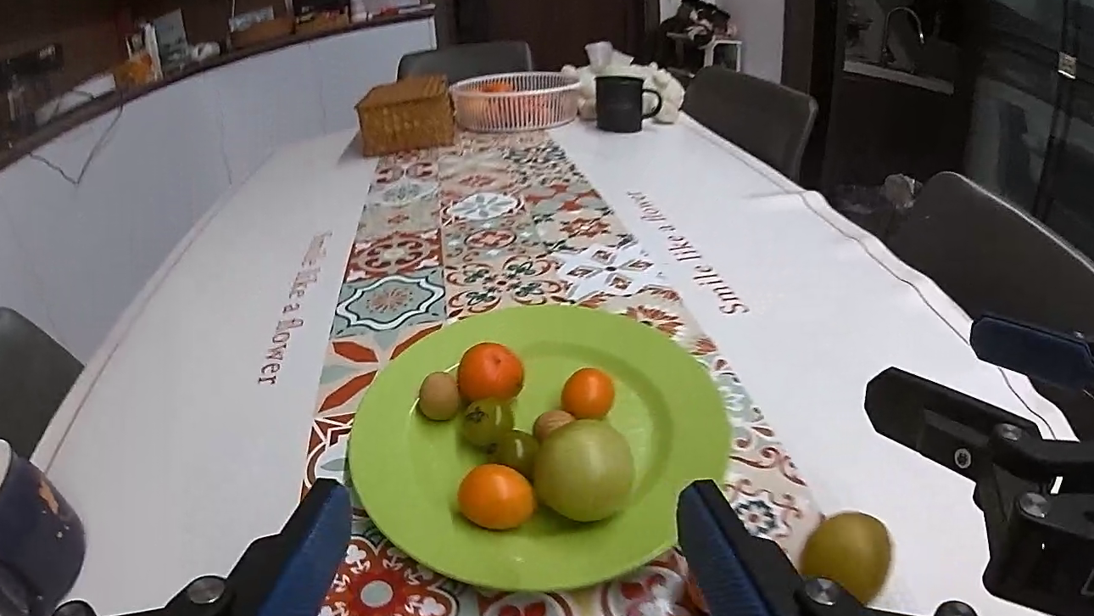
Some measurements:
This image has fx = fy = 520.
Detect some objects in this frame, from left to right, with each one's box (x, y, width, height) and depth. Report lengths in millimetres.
- brown wicker basket: [231, 14, 62, 35], 1577 mm
- green plate: [349, 305, 381, 286], 283 mm
- brown wicker basket: [356, 76, 99, 80], 799 mm
- gray chair: [398, 41, 135, 43], 1229 mm
- white plastic basket: [450, 71, 129, 61], 832 mm
- green round fruit: [460, 398, 54, 52], 285 mm
- green round fruit: [489, 429, 50, 49], 267 mm
- green round fruit: [533, 419, 101, 104], 232 mm
- black mug: [595, 75, 67, 58], 809 mm
- gray chair: [683, 66, 135, 115], 717 mm
- green round fruit: [800, 512, 92, 92], 180 mm

